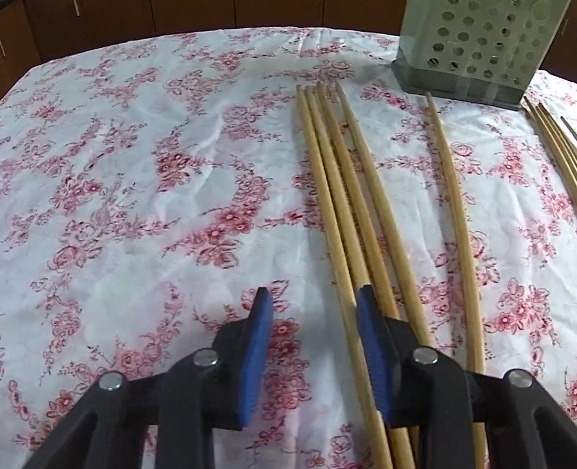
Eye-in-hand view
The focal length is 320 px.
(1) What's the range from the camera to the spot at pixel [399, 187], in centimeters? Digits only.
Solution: 17.2
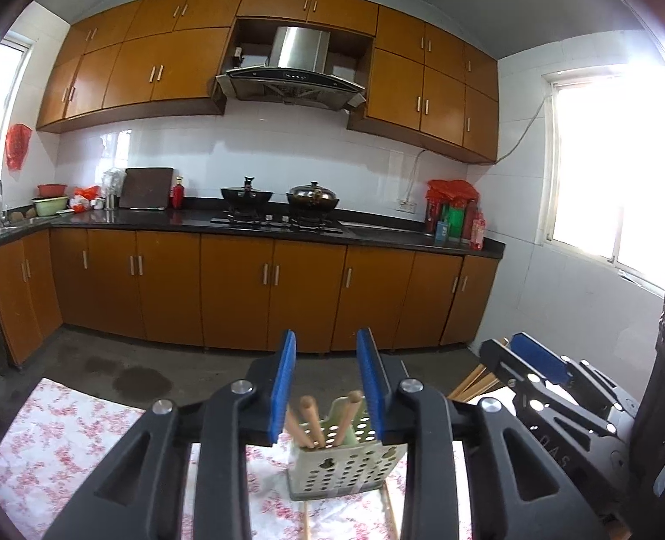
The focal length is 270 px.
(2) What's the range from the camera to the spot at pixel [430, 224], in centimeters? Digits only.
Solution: 191.8
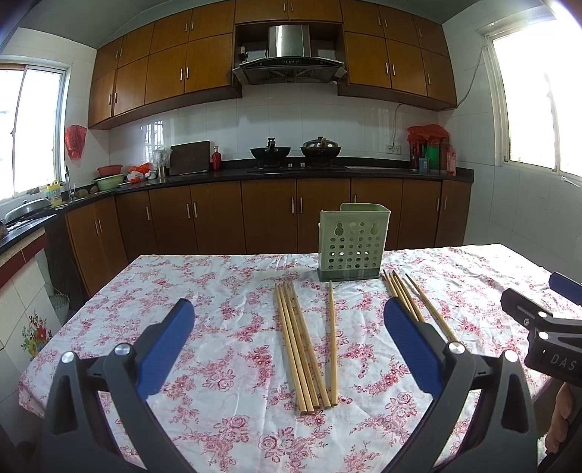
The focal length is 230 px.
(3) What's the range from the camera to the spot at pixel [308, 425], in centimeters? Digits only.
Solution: 16.9
